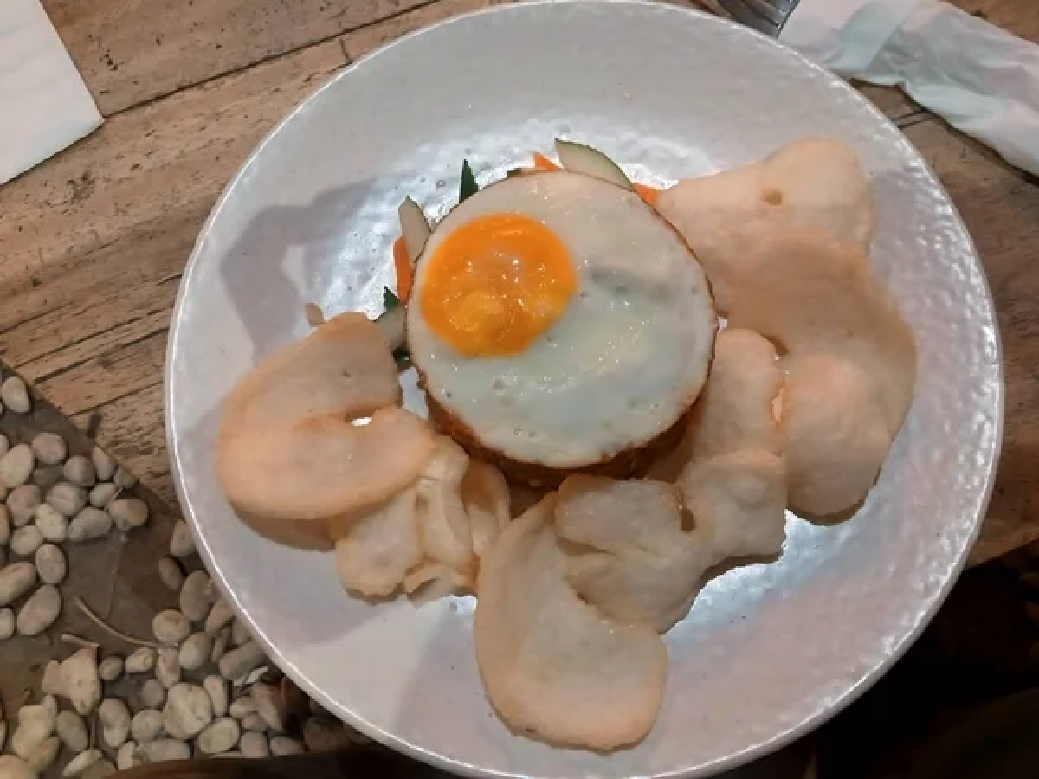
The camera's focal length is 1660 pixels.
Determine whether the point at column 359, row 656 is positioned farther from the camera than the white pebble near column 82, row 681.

No

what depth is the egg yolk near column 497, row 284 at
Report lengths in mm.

~528 mm

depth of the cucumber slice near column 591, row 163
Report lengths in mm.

~593 mm

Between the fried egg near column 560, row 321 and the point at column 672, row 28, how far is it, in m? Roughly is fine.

~0.14 m

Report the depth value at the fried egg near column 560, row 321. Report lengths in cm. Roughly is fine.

~53 cm

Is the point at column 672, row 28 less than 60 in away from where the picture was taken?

Yes

